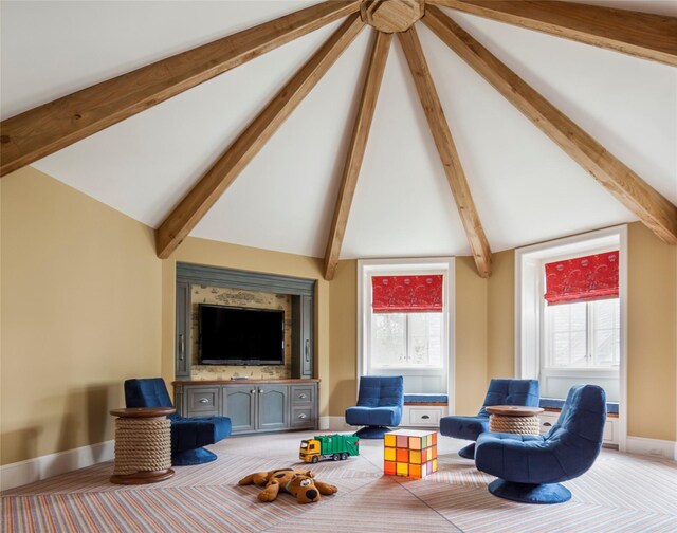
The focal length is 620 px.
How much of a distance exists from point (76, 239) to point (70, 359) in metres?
1.02

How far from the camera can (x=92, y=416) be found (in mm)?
5512

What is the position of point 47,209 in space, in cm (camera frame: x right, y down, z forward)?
(-235, -46, 496)

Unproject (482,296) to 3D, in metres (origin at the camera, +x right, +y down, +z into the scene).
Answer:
(1.85, 0.39, 7.88)

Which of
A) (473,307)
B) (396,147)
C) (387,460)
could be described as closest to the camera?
(387,460)

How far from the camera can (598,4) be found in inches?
162

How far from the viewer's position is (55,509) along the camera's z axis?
3.97 meters

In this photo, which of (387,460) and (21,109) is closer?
(21,109)

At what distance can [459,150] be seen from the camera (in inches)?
253

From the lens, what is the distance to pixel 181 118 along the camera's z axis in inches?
208

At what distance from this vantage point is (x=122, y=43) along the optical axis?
4.04 metres

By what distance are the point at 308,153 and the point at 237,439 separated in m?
3.29

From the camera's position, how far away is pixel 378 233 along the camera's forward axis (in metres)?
7.80

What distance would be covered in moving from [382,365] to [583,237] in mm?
3114

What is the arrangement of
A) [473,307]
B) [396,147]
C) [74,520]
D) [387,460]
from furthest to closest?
1. [473,307]
2. [396,147]
3. [387,460]
4. [74,520]

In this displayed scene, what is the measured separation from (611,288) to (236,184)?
13.8 feet

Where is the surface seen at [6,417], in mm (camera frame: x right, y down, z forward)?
(-2413, 1097, 4484)

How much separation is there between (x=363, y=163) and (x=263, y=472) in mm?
3533

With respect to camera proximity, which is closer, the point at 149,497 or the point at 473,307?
the point at 149,497

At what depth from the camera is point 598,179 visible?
18.4ft

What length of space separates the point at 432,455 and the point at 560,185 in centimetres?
307

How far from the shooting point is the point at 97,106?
166 inches

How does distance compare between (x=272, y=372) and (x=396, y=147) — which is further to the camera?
(x=272, y=372)
